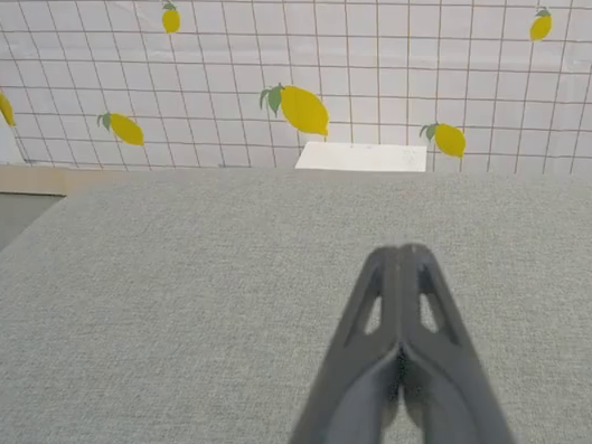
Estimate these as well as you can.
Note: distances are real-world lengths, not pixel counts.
Compute the norm of the vector from point (58, 302) to point (109, 422).
about 11.7cm

Where along the depth axis is point (12, 233), counting from the camera?
about 113.2cm

How far into the scene is point (106, 435), counting from the camera?
about 27.3cm

Which of point (523, 187) and point (157, 163) is the camera farther from?
point (157, 163)

